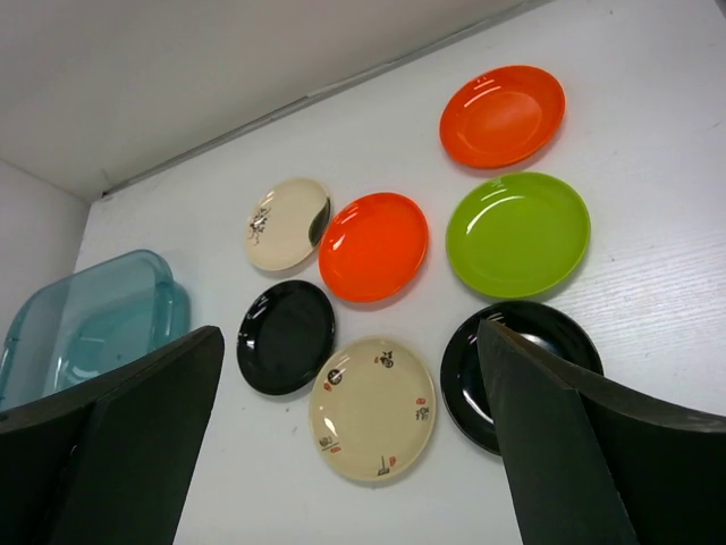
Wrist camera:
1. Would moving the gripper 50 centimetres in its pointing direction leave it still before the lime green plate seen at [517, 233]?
No.
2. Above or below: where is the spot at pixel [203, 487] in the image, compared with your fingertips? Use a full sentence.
In the image, the spot at pixel [203, 487] is below the fingertips.
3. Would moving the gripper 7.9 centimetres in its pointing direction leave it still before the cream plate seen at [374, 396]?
Yes.
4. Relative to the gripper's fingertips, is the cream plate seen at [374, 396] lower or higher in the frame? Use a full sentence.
In the frame, the cream plate seen at [374, 396] appears lower than the gripper's fingertips.
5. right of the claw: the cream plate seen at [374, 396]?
Yes.
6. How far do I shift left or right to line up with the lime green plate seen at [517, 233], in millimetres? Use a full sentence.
The left-right offset of the lime green plate seen at [517, 233] with respect to the end effector is 173 millimetres to the right.
